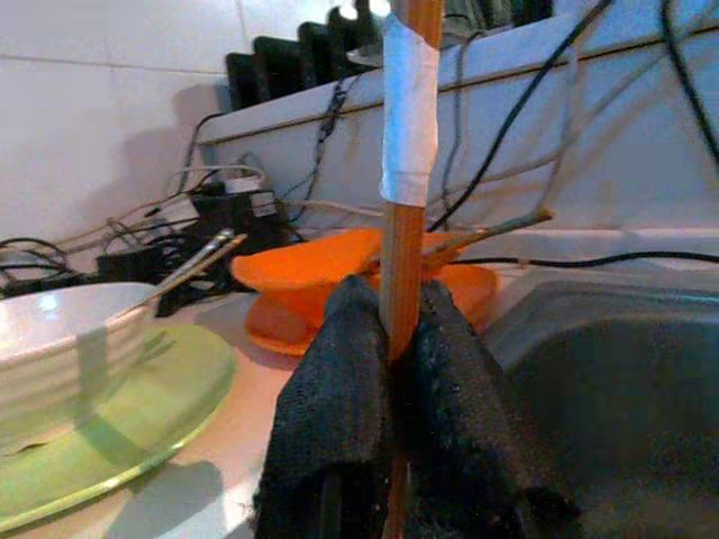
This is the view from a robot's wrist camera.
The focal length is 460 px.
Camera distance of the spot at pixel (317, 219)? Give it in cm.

65.9

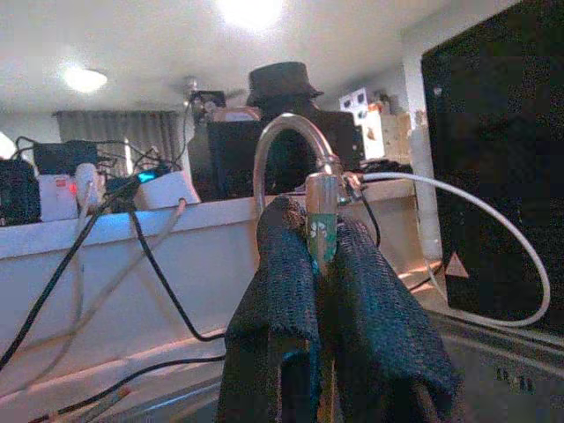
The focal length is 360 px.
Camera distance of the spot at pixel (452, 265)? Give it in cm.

57.6

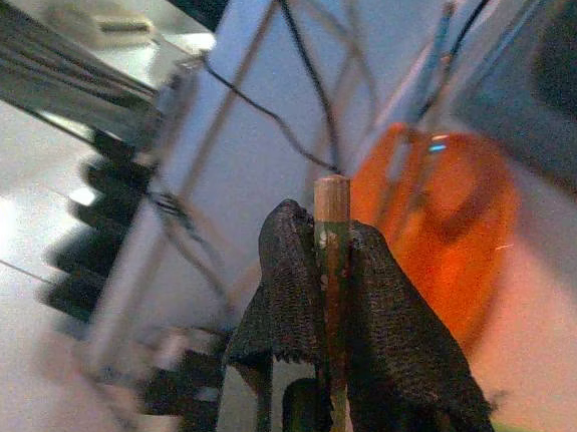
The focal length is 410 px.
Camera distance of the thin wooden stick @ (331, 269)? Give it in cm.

8.1

